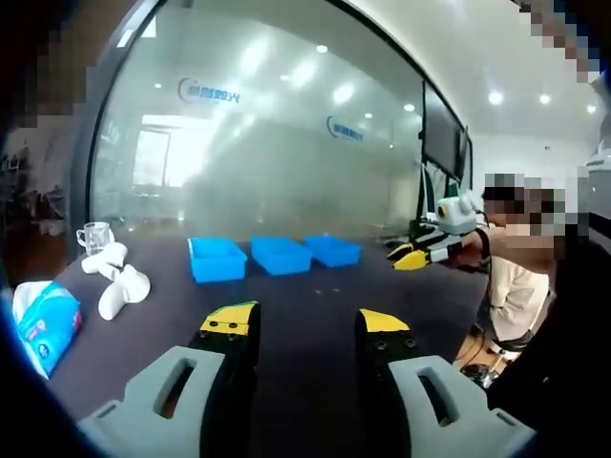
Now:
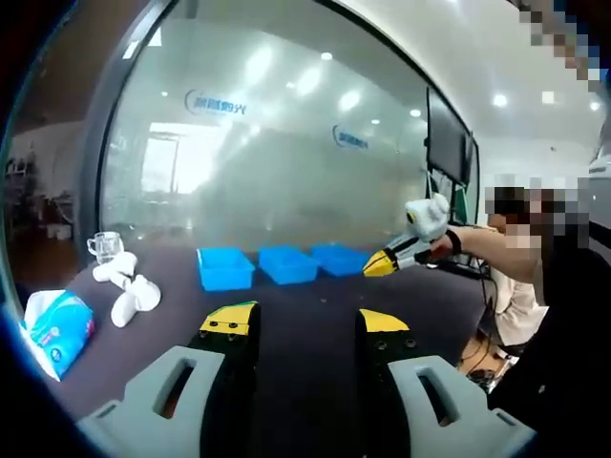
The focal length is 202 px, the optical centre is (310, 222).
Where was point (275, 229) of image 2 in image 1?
[267, 221]
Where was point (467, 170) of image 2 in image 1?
[461, 164]
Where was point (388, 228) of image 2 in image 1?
[380, 221]
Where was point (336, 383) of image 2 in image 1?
[335, 376]
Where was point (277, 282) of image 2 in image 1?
[270, 273]
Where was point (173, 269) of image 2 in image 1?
[164, 261]
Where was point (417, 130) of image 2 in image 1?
[411, 124]
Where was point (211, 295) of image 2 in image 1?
[203, 286]
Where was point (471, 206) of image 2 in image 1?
hidden
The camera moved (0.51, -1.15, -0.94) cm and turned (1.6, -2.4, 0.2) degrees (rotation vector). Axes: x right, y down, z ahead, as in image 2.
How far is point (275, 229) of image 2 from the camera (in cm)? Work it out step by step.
Match in image 1: (267, 221)
Lens distortion: small
Corrected for the turn = (267, 221) rotated by (-1.6, 2.4, -0.2) degrees = (276, 227)
Parallax in y = 227 - 229 = -2 px, too small to triangulate
Depth by eye ≈ 78.6 cm
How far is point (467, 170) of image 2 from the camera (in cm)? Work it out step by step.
Match in image 1: (461, 164)
Lens distortion: too large to triangulate
Depth by eye ≈ 97.4 cm
